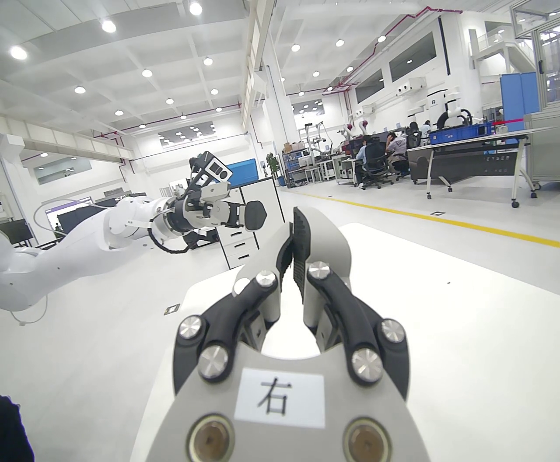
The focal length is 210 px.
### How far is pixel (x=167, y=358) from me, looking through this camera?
Approximately 0.38 meters.

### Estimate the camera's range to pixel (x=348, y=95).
Approximately 6.85 meters.

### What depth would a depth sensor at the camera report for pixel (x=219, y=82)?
Approximately 5.38 meters.

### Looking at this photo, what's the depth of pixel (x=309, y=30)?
Approximately 4.20 meters.

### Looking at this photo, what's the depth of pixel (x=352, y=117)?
Approximately 6.97 meters.

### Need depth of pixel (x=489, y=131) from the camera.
Approximately 2.22 meters.

